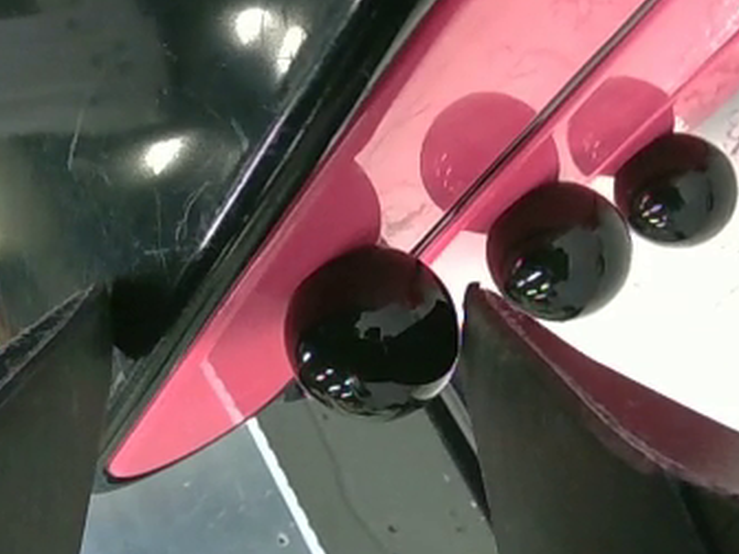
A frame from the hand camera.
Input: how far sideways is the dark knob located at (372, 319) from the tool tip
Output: right 1.4 centimeters
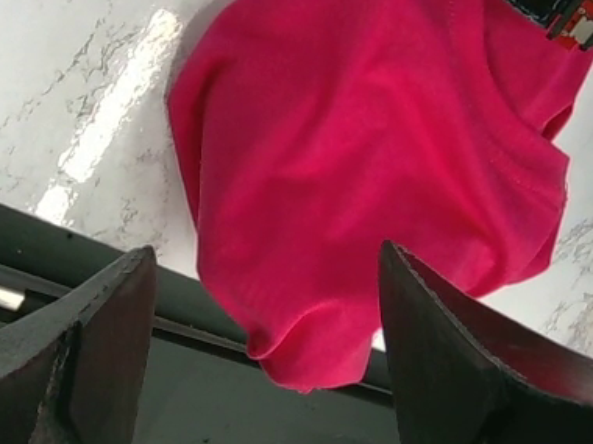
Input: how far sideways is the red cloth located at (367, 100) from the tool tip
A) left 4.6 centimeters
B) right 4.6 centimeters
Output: B
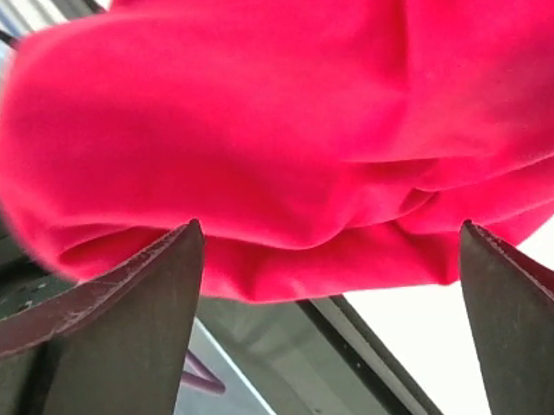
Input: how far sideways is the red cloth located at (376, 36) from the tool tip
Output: right 1.2 centimeters
